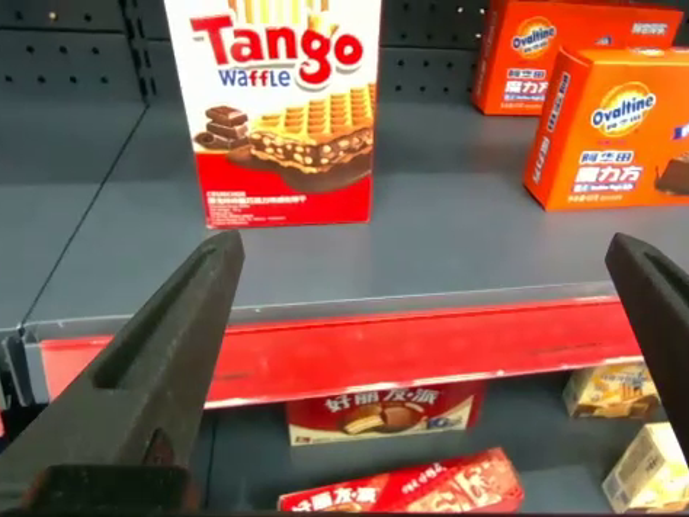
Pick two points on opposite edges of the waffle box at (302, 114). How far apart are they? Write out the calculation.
Real size ≈ 10.6 cm
Opposite edges: (186, 114), (375, 114)
Size in pixels = 375 - 186 = 189 px
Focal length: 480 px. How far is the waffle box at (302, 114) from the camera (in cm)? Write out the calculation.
Depth = focal length · real size / size in pixels = 480 · 10.6 / 189 = 26.9 cm
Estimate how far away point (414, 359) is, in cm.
26.4
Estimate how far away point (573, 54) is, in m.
0.30
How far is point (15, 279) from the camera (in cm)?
24.3
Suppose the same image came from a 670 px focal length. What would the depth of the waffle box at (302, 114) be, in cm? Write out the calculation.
Depth = focal length · real size / size in pixels = 670 · 10.6 / 189 = 37.6 cm
